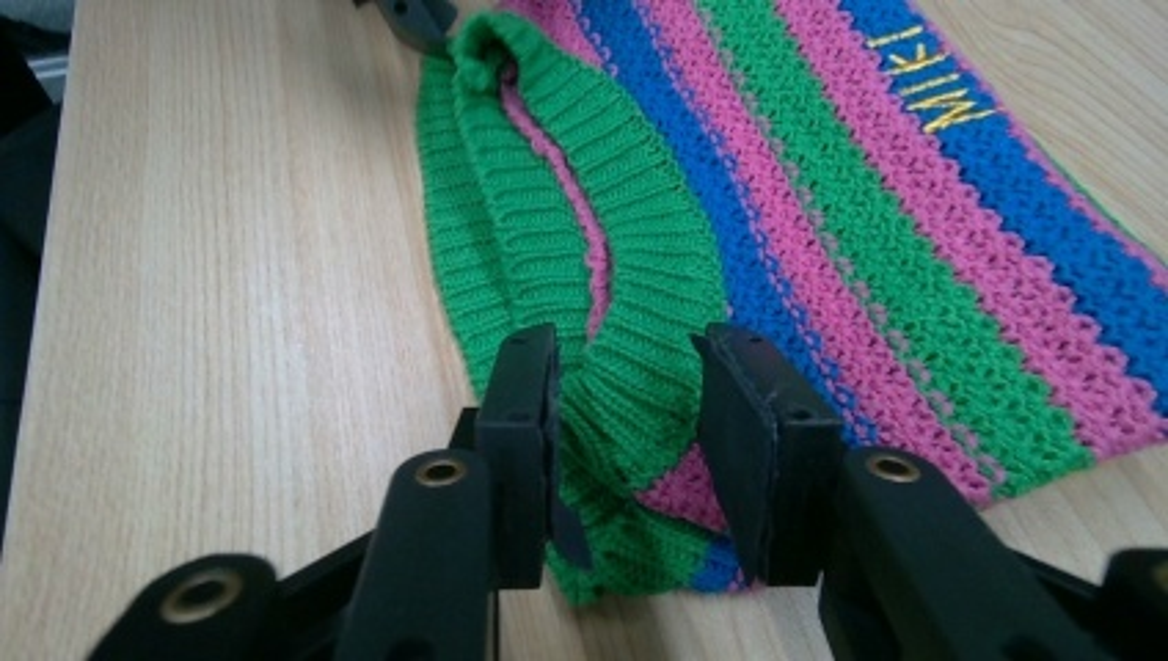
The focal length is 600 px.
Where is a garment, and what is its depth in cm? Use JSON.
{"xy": [747, 163], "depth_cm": 13.9}
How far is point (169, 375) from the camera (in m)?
0.129
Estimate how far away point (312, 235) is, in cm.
14.7
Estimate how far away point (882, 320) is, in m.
0.107
